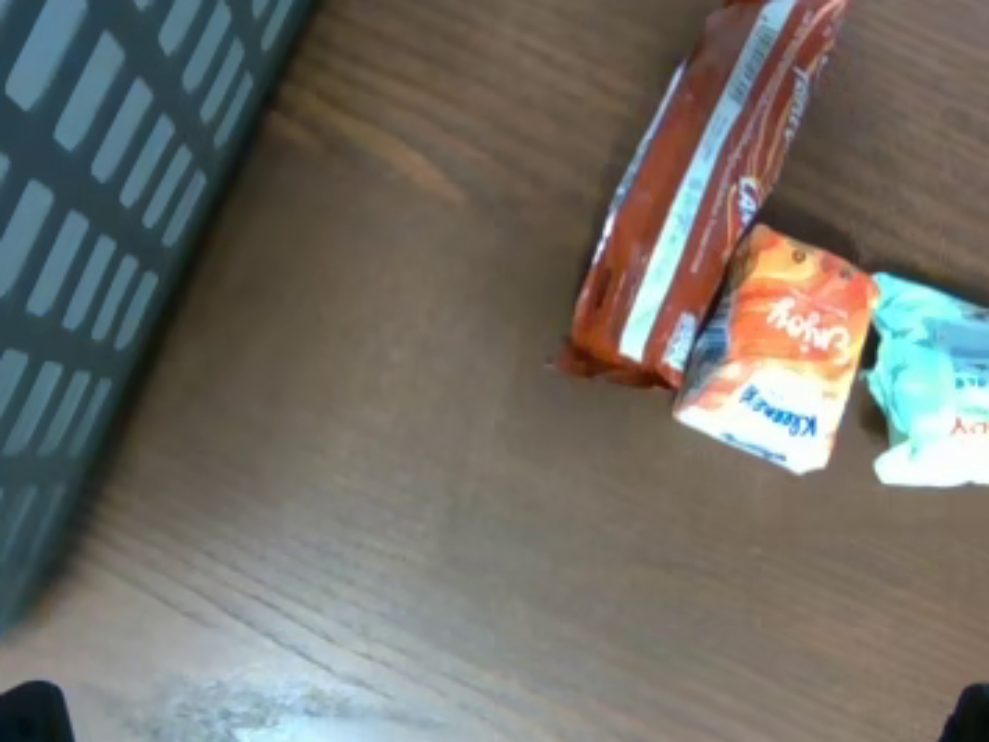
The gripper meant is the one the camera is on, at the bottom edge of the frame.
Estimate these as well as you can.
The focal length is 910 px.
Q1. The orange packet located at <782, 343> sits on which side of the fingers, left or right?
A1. right

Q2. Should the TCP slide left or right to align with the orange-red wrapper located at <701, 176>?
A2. right

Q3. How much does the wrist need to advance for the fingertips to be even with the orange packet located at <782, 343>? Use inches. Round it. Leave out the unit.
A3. 8

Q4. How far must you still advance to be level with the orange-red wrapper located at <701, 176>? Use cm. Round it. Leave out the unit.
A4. 25

